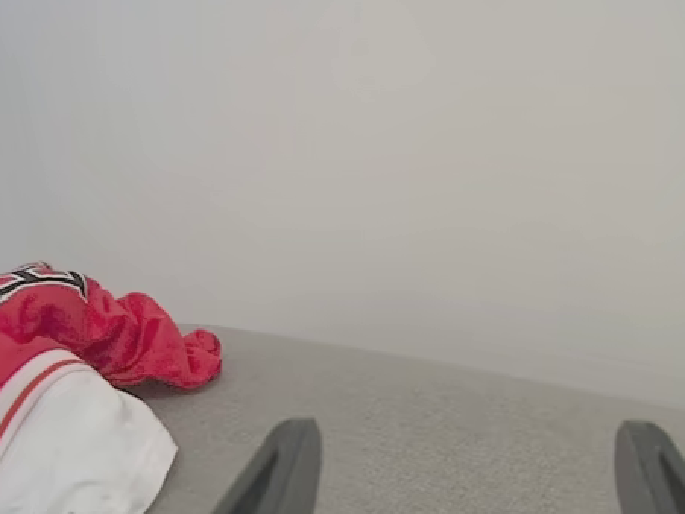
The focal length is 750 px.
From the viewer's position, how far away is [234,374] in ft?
1.74

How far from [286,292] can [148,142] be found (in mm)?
216

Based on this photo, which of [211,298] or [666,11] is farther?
[211,298]

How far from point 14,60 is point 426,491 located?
764mm

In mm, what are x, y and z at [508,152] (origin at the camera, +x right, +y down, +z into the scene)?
(134, -83, 603)

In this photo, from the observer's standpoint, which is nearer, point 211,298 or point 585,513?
point 585,513

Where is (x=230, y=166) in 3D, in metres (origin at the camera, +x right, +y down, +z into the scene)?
(-0.108, -0.088, 0.785)

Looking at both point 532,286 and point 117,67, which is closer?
point 532,286

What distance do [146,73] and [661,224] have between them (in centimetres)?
52.6

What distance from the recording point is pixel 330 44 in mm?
665

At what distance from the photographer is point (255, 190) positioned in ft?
2.55

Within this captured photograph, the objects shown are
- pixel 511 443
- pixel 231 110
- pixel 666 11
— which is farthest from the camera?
pixel 231 110

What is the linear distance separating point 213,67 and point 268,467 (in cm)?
69.1

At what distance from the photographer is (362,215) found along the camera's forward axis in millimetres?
710

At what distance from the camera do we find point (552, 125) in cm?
57.4

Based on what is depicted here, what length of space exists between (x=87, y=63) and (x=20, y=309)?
1.520 ft

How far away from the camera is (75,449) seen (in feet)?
1.29

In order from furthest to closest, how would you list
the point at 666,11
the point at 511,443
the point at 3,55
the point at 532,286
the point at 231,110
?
the point at 3,55
the point at 231,110
the point at 532,286
the point at 666,11
the point at 511,443

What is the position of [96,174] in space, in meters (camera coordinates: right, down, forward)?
(-0.274, -0.091, 0.915)

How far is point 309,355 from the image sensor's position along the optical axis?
21.63 inches

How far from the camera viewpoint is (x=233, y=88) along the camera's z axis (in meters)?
0.74

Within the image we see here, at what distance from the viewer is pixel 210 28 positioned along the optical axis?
2.408 ft

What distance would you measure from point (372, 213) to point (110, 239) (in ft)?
1.27
